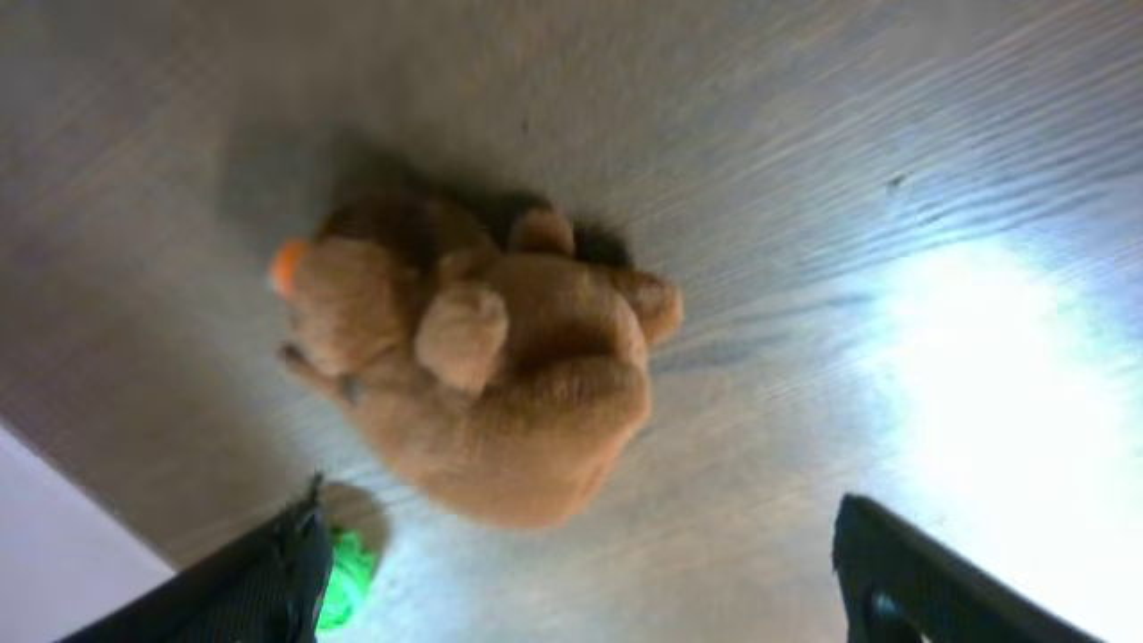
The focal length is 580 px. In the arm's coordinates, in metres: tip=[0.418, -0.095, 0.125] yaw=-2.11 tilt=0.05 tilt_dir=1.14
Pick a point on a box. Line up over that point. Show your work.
Box: pixel (52, 534)
Going straight down, the gripper lands at: (579, 340)
Offset right in the image ≈ -0.267 m
Offset up in the image ≈ -0.152 m
Image right, in the arm's axes = (cos(yaw), sin(yaw)) = (cos(-2.11), sin(-2.11)) = (-0.513, -0.858)
Image up, in the arm's axes = (-sin(yaw), cos(yaw)) = (0.858, -0.513)
Move = offset right × image right + offset up × image up = -0.267 × (-0.513, -0.858) + (-0.152) × (0.858, -0.513) = (0.007, 0.307) m
Goal = tip + move = (0.418, -0.095) + (0.007, 0.307) = (0.425, 0.212) m
Length of the move = √(0.007² + 0.307²) = 0.307 m
Already lined up (within 0.02 m)? 0.307 ≥ 0.02, so no
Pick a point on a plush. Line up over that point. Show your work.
Plush: pixel (483, 374)
Going straight down, the gripper lands at: (579, 340)
Offset right in the image ≈ -0.025 m
Offset up in the image ≈ -0.005 m
Image right, in the arm's axes = (cos(yaw), sin(yaw)) = (cos(-2.11), sin(-2.11)) = (-0.513, -0.858)
Image up, in the arm's axes = (-sin(yaw), cos(yaw)) = (0.858, -0.513)
Move = offset right × image right + offset up × image up = -0.025 × (-0.513, -0.858) + (-0.005) × (0.858, -0.513) = (0.009, 0.024) m
Goal = tip + move = (0.418, -0.095) + (0.009, 0.024) = (0.427, -0.071) m
Length of the move = √(0.009² + 0.024²) = 0.026 m
Already lined up (within 0.02 m)? 0.026 ≥ 0.02, so no
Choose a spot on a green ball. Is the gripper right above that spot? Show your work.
Green ball: pixel (349, 576)
Going straight down, the gripper lands at: (579, 340)
Offset right in the image ≈ -0.105 m
Offset up in the image ≈ -0.149 m
Image right, in the arm's axes = (cos(yaw), sin(yaw)) = (cos(-2.11), sin(-2.11)) = (-0.513, -0.858)
Image up, in the arm's axes = (-sin(yaw), cos(yaw)) = (0.858, -0.513)
Move = offset right × image right + offset up × image up = -0.105 × (-0.513, -0.858) + (-0.149) × (0.858, -0.513) = (-0.074, 0.167) m
Goal = tip + move = (0.418, -0.095) + (-0.074, 0.167) = (0.344, 0.072) m
Length of the move = √((-0.074)² + 0.167²) = 0.183 m
Lined up (within 0.02 m)? 0.183 ≥ 0.02, so no
